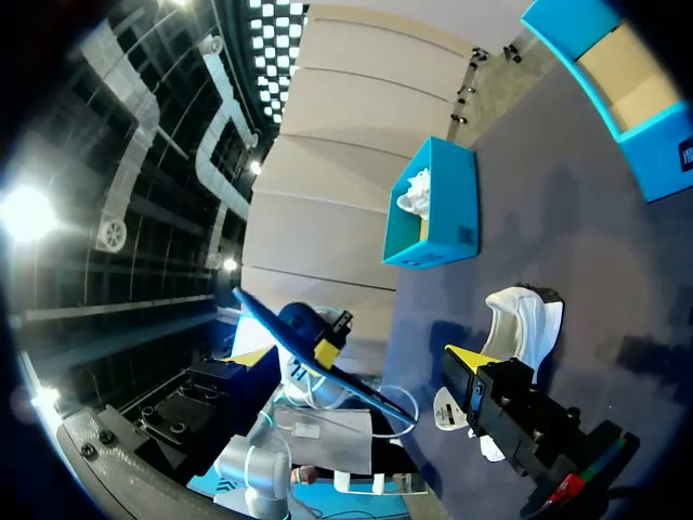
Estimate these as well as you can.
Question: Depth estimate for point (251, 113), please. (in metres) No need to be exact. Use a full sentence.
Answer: From where the picture was taken, point (251, 113) is about 4.2 metres away.

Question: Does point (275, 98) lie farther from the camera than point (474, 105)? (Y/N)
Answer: Y.

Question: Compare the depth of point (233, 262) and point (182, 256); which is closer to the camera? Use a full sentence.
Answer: In the depth comparison of point (233, 262) and point (182, 256), the closer one is point (182, 256).

